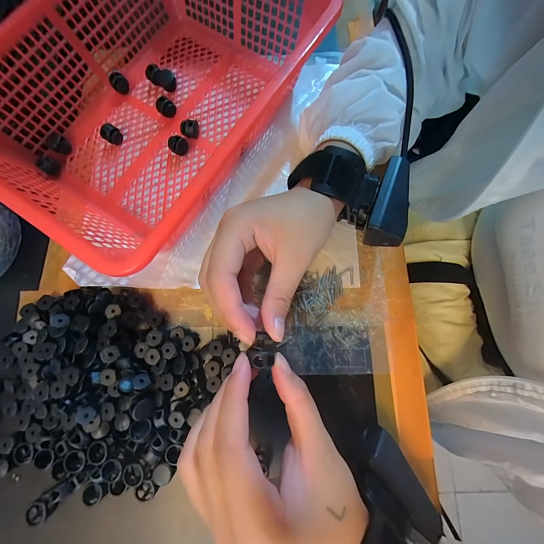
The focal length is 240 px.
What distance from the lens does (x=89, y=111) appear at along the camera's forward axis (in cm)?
25.6

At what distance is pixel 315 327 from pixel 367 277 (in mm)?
71

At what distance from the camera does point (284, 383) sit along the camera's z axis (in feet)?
0.464

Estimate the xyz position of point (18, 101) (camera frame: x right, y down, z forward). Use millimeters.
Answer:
(-232, -156, 217)

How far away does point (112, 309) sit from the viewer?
0.675 feet

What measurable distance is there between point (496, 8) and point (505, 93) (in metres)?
0.056

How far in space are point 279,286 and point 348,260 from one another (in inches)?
4.31

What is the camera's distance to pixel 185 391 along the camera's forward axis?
202 mm

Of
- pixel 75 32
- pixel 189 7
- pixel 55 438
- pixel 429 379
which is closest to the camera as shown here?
pixel 55 438

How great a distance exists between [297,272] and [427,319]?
255 millimetres

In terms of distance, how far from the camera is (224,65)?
0.266 metres

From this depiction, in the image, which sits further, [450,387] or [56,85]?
[450,387]

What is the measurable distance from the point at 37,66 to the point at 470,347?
0.547 metres

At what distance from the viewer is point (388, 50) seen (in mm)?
197

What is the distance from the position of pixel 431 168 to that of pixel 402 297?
6.17 inches

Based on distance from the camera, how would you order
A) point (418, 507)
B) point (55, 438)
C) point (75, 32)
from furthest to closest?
point (75, 32), point (55, 438), point (418, 507)

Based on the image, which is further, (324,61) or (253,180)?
(324,61)

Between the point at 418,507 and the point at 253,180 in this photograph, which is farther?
the point at 253,180

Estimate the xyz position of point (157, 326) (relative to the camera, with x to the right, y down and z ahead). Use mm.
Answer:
(-102, 48, 212)

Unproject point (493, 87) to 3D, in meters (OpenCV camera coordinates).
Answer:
(0.174, -0.145, 0.186)

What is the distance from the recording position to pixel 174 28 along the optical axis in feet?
0.905

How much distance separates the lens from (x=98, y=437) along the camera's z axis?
0.188 metres

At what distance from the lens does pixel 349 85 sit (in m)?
0.187
